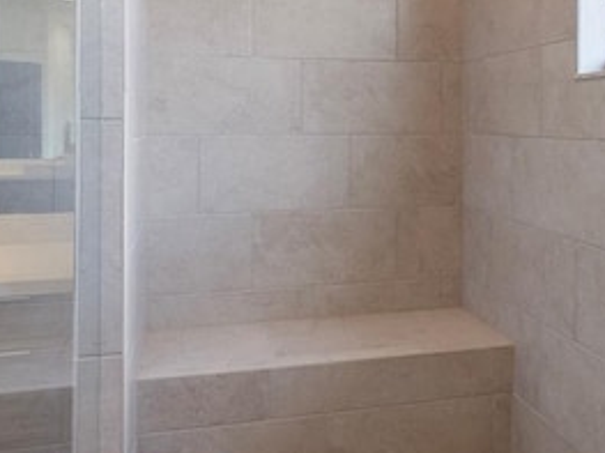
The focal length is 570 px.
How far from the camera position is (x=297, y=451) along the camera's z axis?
209cm

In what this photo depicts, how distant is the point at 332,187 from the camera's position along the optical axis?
2.41 meters

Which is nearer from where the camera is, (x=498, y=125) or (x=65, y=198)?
(x=65, y=198)

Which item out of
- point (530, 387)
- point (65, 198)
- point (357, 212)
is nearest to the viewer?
point (65, 198)

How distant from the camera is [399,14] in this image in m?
2.32

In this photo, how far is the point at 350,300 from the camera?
251cm

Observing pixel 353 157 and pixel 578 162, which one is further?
pixel 353 157

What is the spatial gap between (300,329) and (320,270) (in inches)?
10.1

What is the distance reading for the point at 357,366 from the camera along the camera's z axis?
207 centimetres

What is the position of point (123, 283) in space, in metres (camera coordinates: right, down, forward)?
(-0.46, 0.13, 1.59)

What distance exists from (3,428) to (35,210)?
0.43m

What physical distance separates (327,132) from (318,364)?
905 millimetres

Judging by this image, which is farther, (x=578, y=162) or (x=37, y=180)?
(x=578, y=162)

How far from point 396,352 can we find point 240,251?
2.41ft

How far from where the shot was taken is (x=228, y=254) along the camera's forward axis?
239 centimetres

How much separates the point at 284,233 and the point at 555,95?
46.7 inches

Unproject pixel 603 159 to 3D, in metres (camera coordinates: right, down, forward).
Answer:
(0.85, -0.19, 1.55)

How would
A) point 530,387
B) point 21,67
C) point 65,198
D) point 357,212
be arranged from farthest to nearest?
point 357,212
point 530,387
point 65,198
point 21,67

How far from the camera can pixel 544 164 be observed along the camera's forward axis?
1.85 m

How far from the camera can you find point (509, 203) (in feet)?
6.91

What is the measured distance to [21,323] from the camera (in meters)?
1.27

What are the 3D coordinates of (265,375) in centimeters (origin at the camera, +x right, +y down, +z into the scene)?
(-11, 47, 204)

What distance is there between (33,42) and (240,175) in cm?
119
